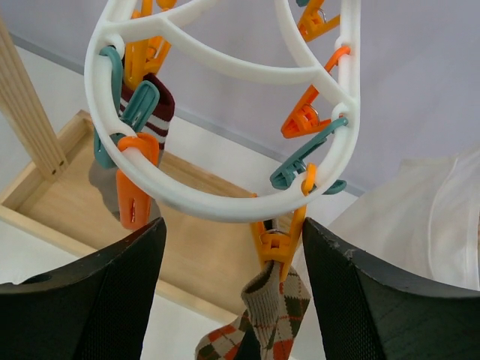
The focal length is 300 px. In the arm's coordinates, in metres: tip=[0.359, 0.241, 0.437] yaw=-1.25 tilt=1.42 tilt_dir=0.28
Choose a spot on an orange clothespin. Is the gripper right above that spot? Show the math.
Orange clothespin: at (275, 245)
Going straight down, the gripper lands at: (232, 222)
Gap right in the picture ~ 0.022 m
Gap up in the picture ~ -0.011 m
Picture right, in the arm's axes = (cos(yaw), sin(yaw)) = (cos(-1.25), sin(-1.25)) = (0.315, -0.949)
Picture up, in the arm's axes = (-sin(yaw), cos(yaw)) = (0.949, 0.315)
Move = gap right * picture right + gap up * picture up = 0.022 * (0.315, -0.949) + (-0.011) * (0.949, 0.315) = (-0.004, -0.024) m
Goal = tip + move = (0.359, 0.241) + (-0.004, -0.024) = (0.355, 0.217) m
Length of the move = sqrt((-0.004)**2 + (-0.024)**2) = 0.024 m
Lined up (within 0.02 m)? 0.024 >= 0.02, so no
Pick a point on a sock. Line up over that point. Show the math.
Sock: at (289, 305)
Going straight down, the gripper lands at: (232, 222)
Gap right in the picture ~ 0.075 m
Gap up in the picture ~ -0.023 m
Picture right, in the arm's axes = (cos(yaw), sin(yaw)) = (cos(-1.25), sin(-1.25)) = (0.315, -0.949)
Picture up, in the arm's axes = (-sin(yaw), cos(yaw)) = (0.949, 0.315)
Move = gap right * picture right + gap up * picture up = 0.075 * (0.315, -0.949) + (-0.023) * (0.949, 0.315) = (0.002, -0.078) m
Goal = tip + move = (0.359, 0.241) + (0.002, -0.078) = (0.361, 0.163) m
Length of the move = sqrt(0.002**2 + (-0.078)**2) = 0.078 m
Lined up to begin with (within 0.02 m)? 0.078 >= 0.02, so no
